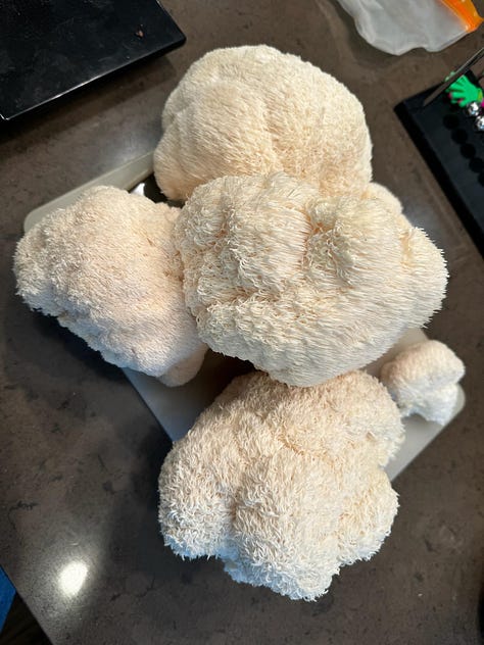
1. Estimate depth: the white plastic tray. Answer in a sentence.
The white plastic tray has a depth from the camera of 0.537 m.
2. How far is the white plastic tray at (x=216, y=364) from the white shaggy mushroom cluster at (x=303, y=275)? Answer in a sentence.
The distance separating the white plastic tray at (x=216, y=364) and the white shaggy mushroom cluster at (x=303, y=275) is roughly 0.186 m.
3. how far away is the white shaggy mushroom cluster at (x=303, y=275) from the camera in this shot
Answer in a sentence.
Along the camera's viewing axis, the white shaggy mushroom cluster at (x=303, y=275) is 0.370 m out.
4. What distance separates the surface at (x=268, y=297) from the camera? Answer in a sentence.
By my estimate, the surface at (x=268, y=297) is 0.378 m from the camera.
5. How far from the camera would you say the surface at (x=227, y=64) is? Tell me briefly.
The depth of the surface at (x=227, y=64) is 0.468 m.
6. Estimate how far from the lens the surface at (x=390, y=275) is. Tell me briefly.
The depth of the surface at (x=390, y=275) is 0.363 m.
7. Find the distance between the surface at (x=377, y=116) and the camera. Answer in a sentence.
The estimated depth of the surface at (x=377, y=116) from the camera is 0.670 m.
